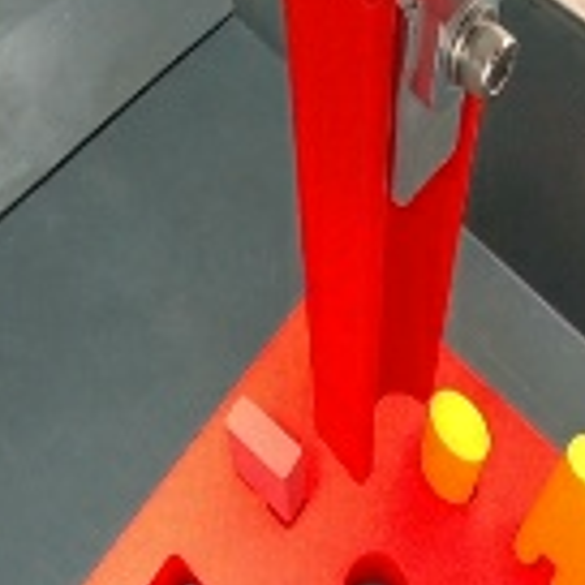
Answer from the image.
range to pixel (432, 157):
15.1 cm
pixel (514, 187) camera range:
46.3 cm
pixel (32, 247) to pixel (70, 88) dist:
10.3 cm
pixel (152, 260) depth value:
51.1 cm
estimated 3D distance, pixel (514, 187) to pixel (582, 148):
5.9 cm
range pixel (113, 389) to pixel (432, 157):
36.3 cm
